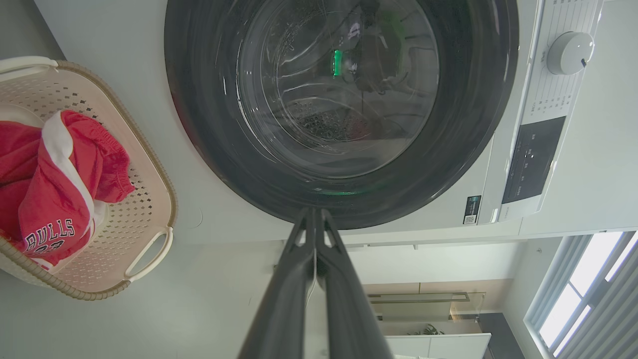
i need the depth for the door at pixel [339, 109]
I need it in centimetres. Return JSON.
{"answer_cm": 41.1}
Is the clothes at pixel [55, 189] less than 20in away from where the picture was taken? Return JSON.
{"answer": true}
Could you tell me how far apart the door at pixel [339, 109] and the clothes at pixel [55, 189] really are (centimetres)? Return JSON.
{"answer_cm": 38.5}
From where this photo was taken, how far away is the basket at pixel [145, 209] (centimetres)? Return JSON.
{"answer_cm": 41.7}
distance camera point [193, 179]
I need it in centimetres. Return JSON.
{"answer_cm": 46.0}
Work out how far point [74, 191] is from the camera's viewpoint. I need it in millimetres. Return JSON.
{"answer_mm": 279}
